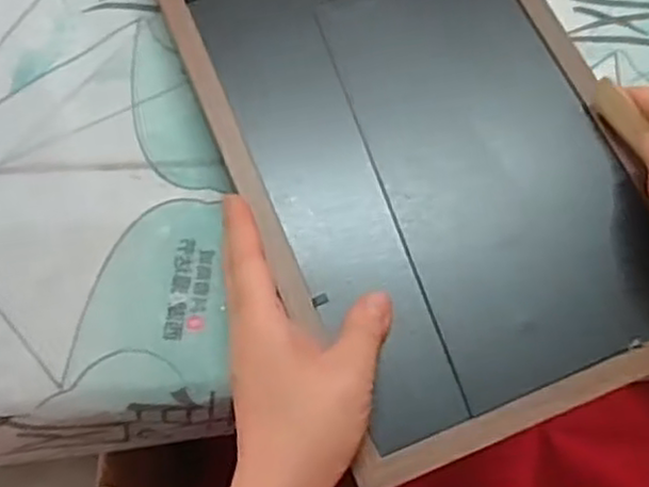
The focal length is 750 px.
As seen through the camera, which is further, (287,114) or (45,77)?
(45,77)

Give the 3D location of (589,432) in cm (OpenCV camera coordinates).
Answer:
(16.1, 11.4, 46.8)

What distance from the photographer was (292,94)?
1.321 ft

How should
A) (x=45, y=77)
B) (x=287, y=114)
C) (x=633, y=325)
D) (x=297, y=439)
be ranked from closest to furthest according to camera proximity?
(x=297, y=439) < (x=633, y=325) < (x=287, y=114) < (x=45, y=77)

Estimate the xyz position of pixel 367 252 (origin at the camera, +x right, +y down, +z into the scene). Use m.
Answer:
(0.021, 0.004, 0.376)

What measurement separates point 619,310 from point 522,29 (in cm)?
16.0

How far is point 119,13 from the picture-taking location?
0.473 meters

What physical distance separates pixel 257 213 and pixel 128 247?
9.0 centimetres

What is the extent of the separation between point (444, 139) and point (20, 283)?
0.799ft

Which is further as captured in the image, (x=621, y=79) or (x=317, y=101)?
(x=621, y=79)

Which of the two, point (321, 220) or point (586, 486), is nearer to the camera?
point (321, 220)

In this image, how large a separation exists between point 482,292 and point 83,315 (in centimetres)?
21.1

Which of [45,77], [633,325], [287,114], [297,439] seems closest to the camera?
[297,439]

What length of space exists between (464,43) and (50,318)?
27.0 centimetres

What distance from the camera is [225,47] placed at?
0.411 meters

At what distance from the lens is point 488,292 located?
36.3 cm

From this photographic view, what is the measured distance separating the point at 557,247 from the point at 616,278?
3.1 centimetres

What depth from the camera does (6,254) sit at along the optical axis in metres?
0.417

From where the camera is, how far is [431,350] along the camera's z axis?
35.8 cm

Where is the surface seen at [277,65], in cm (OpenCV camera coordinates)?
(-2.6, -9.8, 40.8)

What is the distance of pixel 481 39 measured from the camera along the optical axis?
0.411 m

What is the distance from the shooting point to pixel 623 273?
36.8 cm

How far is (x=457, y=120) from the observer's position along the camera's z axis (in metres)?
0.396
